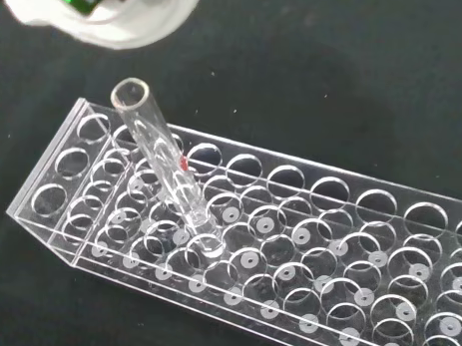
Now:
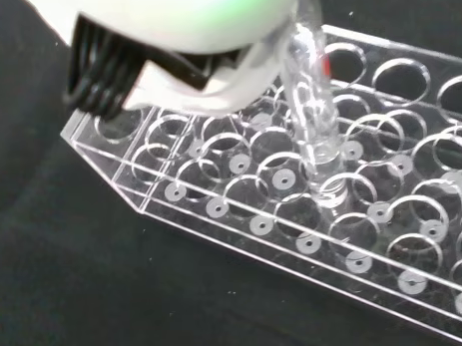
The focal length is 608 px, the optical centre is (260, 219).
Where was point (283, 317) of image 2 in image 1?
[178, 341]
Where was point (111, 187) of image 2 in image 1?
[48, 249]
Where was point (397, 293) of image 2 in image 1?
[258, 319]
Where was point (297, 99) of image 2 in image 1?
[171, 185]
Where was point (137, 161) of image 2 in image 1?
[65, 230]
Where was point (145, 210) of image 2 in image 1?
[76, 265]
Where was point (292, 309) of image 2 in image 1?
[185, 335]
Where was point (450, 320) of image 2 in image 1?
[296, 336]
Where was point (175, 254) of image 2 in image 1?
[98, 298]
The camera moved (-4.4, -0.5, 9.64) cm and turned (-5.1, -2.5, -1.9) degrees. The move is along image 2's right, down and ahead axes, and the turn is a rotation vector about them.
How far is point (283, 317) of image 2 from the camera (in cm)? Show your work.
In image 1: (178, 341)
Lens distortion: small
Corrected for the turn = (178, 341) rotated by (5.1, 2.5, 1.9) degrees = (203, 283)
Disparity in x = 203 - 283 = -80 px
Pixels from centre = 203 - 260 = -57 px
Depth = (focal length · move right - pixels from centre · move ahead) / disparity = (608 · (-4.4) - (-57) · 9.64) / (-80) = (-2675.2 - (-549.48)) / (-80) = -2125.72 / (-80) = 26.6 cm
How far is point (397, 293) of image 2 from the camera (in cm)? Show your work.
In image 1: (258, 319)
Lens distortion: small
Corrected for the turn = (258, 319) rotated by (5.1, 2.5, 1.9) degrees = (282, 264)
Disparity in x = 282 - 397 = -115 px
Pixels from centre = 282 - 260 = 22 px
Depth = (focal length · move right - pixels from centre · move ahead) / disparity = (608 · (-4.4) - 22 · 9.64) / (-115) = (-2675.2 - 212.08) / (-115) = -2887.28 / (-115) = 25.1 cm
